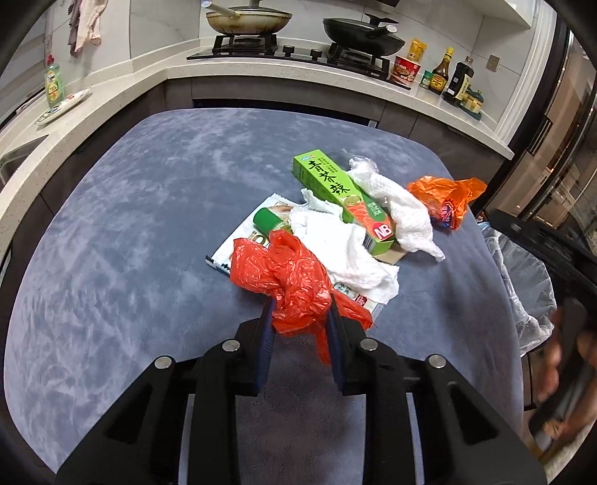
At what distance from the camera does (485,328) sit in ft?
0.616

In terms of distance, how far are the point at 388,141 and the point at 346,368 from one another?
1.450 feet

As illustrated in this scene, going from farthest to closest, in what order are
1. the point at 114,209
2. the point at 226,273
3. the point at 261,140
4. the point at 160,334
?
the point at 261,140
the point at 114,209
the point at 226,273
the point at 160,334

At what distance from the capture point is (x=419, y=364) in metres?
0.066

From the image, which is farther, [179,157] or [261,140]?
[261,140]

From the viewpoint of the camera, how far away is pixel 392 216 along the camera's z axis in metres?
0.214

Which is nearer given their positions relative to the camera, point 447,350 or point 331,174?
point 447,350

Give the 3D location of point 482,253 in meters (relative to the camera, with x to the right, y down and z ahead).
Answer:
(0.271, 0.017, 0.260)

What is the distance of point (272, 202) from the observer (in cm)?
24.9

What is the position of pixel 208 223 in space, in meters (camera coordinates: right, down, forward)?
(-0.094, -0.020, 0.224)

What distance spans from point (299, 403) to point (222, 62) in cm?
72.3

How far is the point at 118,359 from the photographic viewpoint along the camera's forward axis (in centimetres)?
12.8

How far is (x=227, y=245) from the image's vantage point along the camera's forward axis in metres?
0.206

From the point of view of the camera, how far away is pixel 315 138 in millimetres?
356

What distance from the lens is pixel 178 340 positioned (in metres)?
0.153

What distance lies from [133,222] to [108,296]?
9.1 cm

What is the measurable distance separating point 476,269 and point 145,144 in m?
0.552

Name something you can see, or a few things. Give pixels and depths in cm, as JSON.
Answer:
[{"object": "red plastic bag", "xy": [287, 278], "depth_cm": 12.7}, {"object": "green carton", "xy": [341, 197], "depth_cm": 23.0}]
